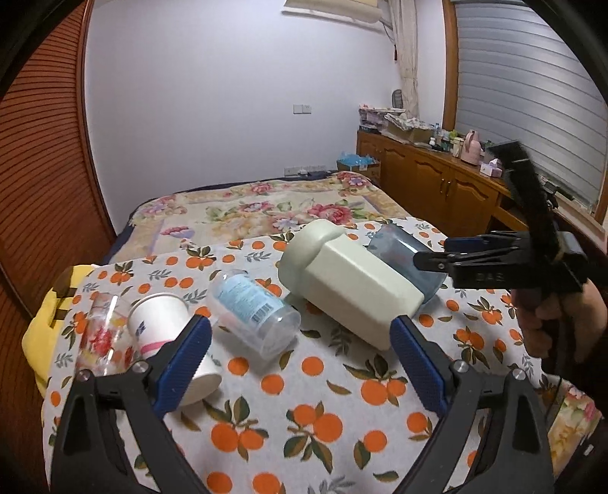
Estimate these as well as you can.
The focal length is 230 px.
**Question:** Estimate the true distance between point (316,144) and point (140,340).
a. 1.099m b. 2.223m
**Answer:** b

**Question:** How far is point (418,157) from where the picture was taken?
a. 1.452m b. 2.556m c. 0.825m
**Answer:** a

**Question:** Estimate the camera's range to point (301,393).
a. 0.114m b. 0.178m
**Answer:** b

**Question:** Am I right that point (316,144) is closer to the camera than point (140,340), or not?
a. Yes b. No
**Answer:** b

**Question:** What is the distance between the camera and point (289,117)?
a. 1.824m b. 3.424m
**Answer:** a

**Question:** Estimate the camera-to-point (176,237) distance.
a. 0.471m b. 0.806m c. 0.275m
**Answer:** b

